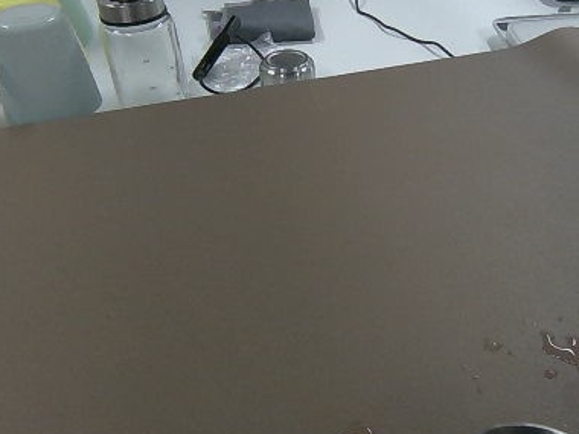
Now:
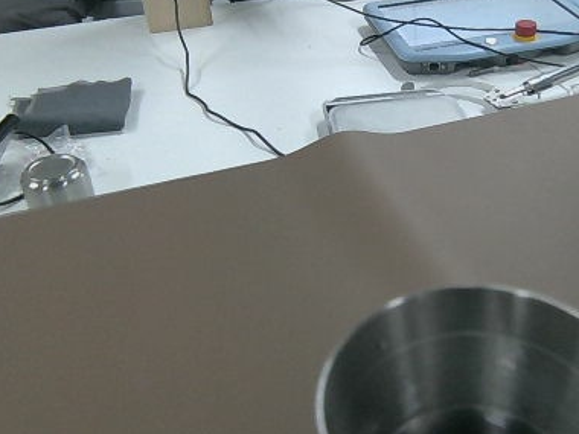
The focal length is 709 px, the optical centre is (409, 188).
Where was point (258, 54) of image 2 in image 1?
out of view
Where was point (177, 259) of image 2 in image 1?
[461, 117]
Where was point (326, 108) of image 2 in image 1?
[498, 25]
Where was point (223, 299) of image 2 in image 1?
[514, 145]
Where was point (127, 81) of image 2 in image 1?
out of view
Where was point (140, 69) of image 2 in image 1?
out of view
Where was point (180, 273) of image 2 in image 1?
[469, 126]
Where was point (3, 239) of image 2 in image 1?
[307, 99]
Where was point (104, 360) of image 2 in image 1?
[437, 181]
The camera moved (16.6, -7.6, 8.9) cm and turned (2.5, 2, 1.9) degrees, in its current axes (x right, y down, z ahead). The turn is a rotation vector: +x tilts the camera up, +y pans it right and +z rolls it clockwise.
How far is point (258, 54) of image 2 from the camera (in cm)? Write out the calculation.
Match in image 1: out of view, so can't triangulate
Estimated depth: about 98.4 cm
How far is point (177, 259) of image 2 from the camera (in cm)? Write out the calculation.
Match in image 1: (461, 117)
Lens distortion: small
Corrected for the turn = (461, 117) rotated by (-2.5, -2, -1.9) degrees = (434, 147)
Shift in x = 434 - 177 = 257 px
Pixels from centre = 434 - 409 = 25 px
Depth = (focal length * move right - pixels from centre * move ahead) / shift = (709 * 16.6 - 25 * 8.9) / 257 = (11769.4 - 222.5) / 257 = 11546.9 / 257 = 44.9 cm
